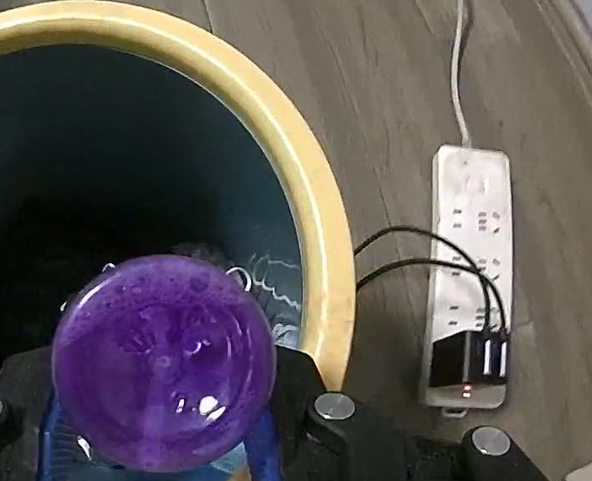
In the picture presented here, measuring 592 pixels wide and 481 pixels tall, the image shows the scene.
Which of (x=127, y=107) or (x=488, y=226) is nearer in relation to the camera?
(x=127, y=107)

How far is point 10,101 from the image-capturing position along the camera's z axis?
0.229 meters

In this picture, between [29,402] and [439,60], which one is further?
[439,60]

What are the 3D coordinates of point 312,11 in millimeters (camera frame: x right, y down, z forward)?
(27, -244, 526)

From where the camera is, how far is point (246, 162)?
0.738 ft

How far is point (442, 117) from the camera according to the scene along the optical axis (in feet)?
1.634

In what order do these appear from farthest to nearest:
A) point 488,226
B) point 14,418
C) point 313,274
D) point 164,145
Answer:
1. point 488,226
2. point 164,145
3. point 313,274
4. point 14,418

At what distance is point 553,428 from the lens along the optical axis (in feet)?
1.378

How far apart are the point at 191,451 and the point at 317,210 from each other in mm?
114

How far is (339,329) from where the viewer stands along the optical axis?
0.171 m

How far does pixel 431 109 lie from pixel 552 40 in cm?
17.9

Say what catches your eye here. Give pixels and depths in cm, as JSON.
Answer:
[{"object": "purple bottle", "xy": [164, 364], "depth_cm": 8.1}, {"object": "power strip", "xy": [465, 283], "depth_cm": 42.5}]

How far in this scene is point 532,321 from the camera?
17.55 inches

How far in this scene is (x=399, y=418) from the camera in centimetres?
41.4

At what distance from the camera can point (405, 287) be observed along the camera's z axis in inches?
17.59

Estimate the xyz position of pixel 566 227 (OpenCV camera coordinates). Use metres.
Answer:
(0.276, -0.006, 0.473)

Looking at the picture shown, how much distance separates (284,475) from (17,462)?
4.0 centimetres
